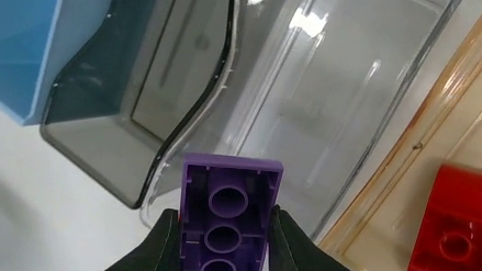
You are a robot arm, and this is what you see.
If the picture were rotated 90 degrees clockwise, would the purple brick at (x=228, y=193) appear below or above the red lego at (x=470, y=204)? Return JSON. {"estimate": "above"}
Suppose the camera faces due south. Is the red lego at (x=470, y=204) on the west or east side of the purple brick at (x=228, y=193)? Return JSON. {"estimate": "west"}
